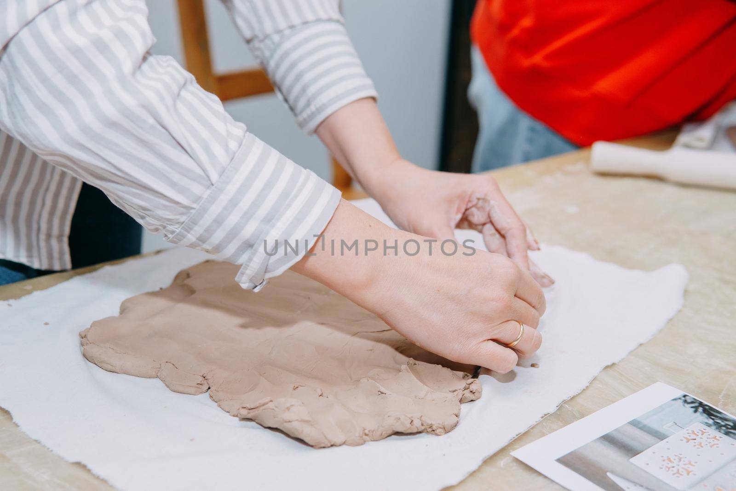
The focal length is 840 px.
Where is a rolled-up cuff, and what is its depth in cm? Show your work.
Location: (260, 214)
Endpoints: (177, 244), (323, 180)
Span in the image = sqrt((323 - 177)^2 + (244 - 180)^2) = 159 px
Actual span: about 10.5 cm
Distance from the camera = focal length * actual span / span in the image = 840 * 10.5 / 159 = 55.5 cm
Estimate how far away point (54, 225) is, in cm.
73.6
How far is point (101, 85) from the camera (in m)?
0.52
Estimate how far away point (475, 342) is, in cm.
59.7
